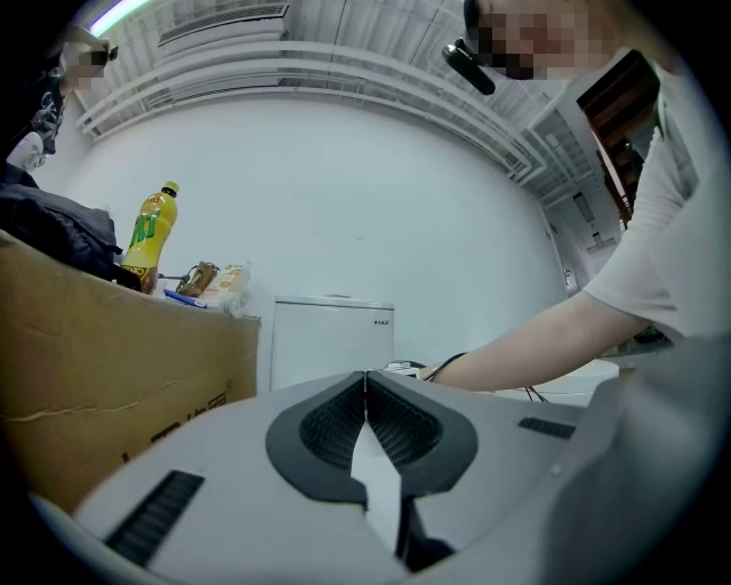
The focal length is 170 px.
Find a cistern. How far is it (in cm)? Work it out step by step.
Location: (332, 338)
Endpoints: (271, 343), (392, 346)
Size in pixels = √((392 - 271)² + (346 - 343)²) = 121 px
Physical size ≈ 34.4 cm
Distance from the camera = focal length · physical size / size in pixels = 170 · 34.4 / 121 = 48.3 cm
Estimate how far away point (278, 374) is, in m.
0.405
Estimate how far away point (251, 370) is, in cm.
50.0
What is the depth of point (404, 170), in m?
1.005
